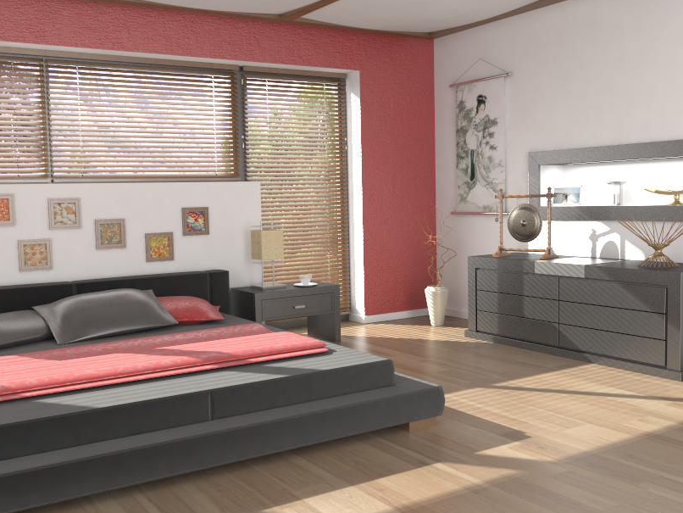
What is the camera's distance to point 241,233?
18.3 feet

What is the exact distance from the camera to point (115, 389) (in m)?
3.03

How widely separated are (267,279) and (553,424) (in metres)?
3.05

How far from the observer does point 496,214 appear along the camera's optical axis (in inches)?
219

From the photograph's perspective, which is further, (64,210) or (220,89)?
(220,89)

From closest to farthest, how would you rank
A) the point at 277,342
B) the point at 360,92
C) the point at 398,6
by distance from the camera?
the point at 277,342 → the point at 398,6 → the point at 360,92

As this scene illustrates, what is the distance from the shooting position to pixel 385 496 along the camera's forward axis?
2.68 meters

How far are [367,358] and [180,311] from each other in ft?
5.01

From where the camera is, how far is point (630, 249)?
510 centimetres

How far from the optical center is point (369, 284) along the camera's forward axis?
637cm

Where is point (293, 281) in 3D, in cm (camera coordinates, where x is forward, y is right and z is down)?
(616, -39, 21)

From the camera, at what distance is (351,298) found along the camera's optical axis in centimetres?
651

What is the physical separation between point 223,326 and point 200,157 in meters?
1.68

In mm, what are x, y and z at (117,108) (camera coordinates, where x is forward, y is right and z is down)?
(5353, -1608, -1057)

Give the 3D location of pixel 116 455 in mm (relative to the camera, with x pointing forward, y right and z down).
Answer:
(2648, -800, 708)

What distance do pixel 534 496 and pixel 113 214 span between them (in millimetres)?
3439

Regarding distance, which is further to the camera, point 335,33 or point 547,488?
point 335,33

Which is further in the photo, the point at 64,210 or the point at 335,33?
the point at 335,33

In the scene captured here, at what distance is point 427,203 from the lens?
667 cm

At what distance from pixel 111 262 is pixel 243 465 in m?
2.48

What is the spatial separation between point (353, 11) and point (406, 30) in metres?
0.91

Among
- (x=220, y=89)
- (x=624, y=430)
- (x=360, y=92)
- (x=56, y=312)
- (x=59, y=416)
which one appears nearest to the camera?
(x=59, y=416)

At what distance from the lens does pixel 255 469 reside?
2.97 metres
